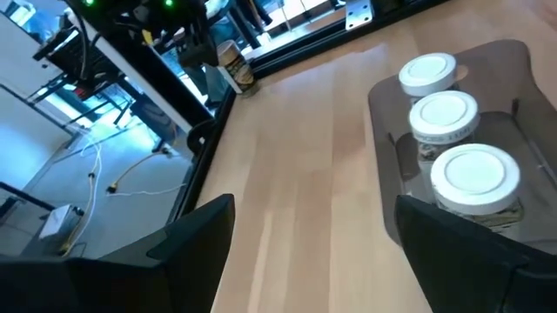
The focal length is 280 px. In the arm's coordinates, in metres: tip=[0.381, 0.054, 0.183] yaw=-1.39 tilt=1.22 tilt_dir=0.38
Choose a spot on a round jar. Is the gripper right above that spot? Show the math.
Round jar: at (428, 73)
Where the gripper would land: below the image
Offset right in the image ~ 0.090 m
Offset up in the image ~ 0.155 m
Image right, in the arm's axes = (cos(yaw), sin(yaw)) = (cos(-1.39), sin(-1.39)) = (0.180, -0.984)
Image up, in the arm's axes = (-sin(yaw), cos(yaw)) = (0.984, 0.180)
Move = offset right * image right + offset up * image up = 0.090 * (0.180, -0.984) + 0.155 * (0.984, 0.180) = (0.169, -0.061) m
New position = tip + move = (0.381, 0.054) + (0.169, -0.061) = (0.550, -0.007) m
Distance to move = sqrt(0.169**2 + (-0.061)**2) = 0.180 m
Lined up (within 0.02 m)? 0.180 >= 0.02, so no
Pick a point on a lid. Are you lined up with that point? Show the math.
Lid: at (474, 169)
Where the gripper would land: below the image
Offset right in the image ~ 0.077 m
Offset up in the image ~ 0.051 m
Image right, in the arm's axes = (cos(yaw), sin(yaw)) = (cos(-1.39), sin(-1.39)) = (0.180, -0.984)
Image up, in the arm's axes = (-sin(yaw), cos(yaw)) = (0.984, 0.180)
Move = offset right * image right + offset up * image up = 0.077 * (0.180, -0.984) + 0.051 * (0.984, 0.180) = (0.064, -0.067) m
New position = tip + move = (0.381, 0.054) + (0.064, -0.067) = (0.445, -0.013) m
Distance to move = sqrt(0.064**2 + (-0.067)**2) = 0.093 m
Lined up (within 0.02 m)? 0.093 >= 0.02, so no
